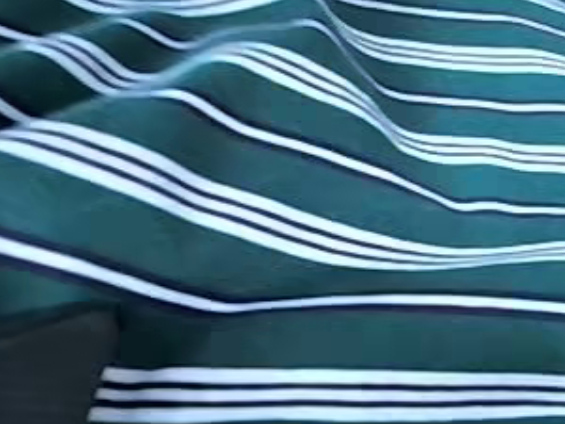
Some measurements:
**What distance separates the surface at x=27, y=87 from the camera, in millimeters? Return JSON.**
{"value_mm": 139}

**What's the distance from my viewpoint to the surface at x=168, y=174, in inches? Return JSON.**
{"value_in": 4.8}

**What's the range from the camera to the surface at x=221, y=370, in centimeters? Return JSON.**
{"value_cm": 11.4}

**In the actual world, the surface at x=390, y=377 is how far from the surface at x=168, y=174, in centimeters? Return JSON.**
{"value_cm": 6.3}

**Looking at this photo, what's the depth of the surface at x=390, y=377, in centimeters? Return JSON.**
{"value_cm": 11.7}

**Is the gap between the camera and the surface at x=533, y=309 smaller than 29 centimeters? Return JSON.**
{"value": true}

